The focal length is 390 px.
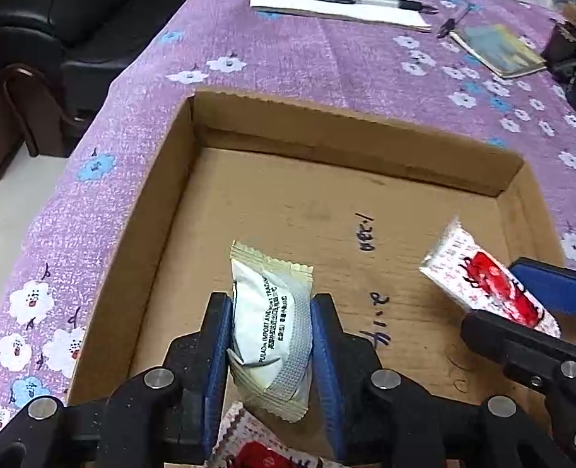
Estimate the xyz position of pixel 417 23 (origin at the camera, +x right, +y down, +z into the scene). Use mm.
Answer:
(142, -221, 352)

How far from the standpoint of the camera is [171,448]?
6.9 centimetres

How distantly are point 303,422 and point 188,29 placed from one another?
30.0 cm

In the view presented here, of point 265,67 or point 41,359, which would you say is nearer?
point 41,359

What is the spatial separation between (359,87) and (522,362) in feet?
0.735

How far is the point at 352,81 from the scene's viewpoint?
274mm

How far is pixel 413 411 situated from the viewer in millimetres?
71

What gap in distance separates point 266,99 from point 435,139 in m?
0.095

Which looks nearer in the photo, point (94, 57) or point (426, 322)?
point (426, 322)

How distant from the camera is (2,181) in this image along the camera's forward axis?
106.6 centimetres

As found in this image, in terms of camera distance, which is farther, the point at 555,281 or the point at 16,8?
the point at 16,8

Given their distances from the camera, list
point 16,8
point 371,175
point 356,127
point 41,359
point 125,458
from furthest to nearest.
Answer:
point 16,8 → point 371,175 → point 356,127 → point 41,359 → point 125,458

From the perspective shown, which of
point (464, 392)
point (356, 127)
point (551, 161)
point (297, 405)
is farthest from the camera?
point (551, 161)

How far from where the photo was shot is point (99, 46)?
2.839 feet

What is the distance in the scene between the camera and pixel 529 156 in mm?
258

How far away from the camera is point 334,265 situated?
188 millimetres

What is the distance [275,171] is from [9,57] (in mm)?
1115

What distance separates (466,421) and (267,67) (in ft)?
0.857

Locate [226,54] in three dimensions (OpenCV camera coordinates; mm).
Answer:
(-46, -136, 270)

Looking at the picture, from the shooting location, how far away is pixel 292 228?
19.6 cm

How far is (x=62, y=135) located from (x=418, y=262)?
1226 millimetres

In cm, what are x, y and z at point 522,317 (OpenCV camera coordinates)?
(9.5, 3.5, 13.4)

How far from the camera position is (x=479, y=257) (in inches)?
5.72
